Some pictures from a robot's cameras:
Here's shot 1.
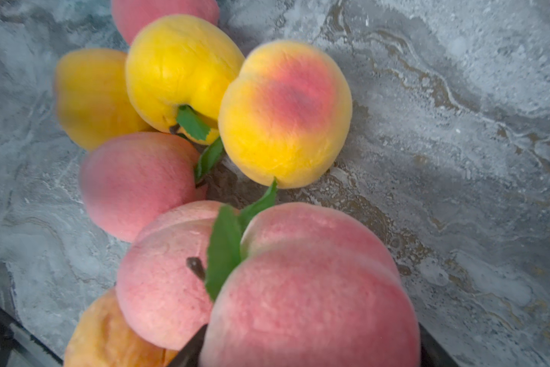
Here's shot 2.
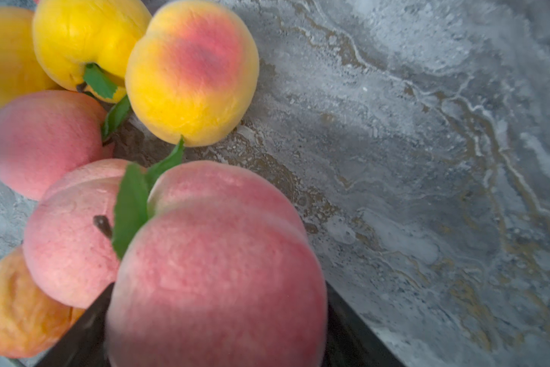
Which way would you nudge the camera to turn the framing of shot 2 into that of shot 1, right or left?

left

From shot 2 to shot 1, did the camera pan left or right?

left

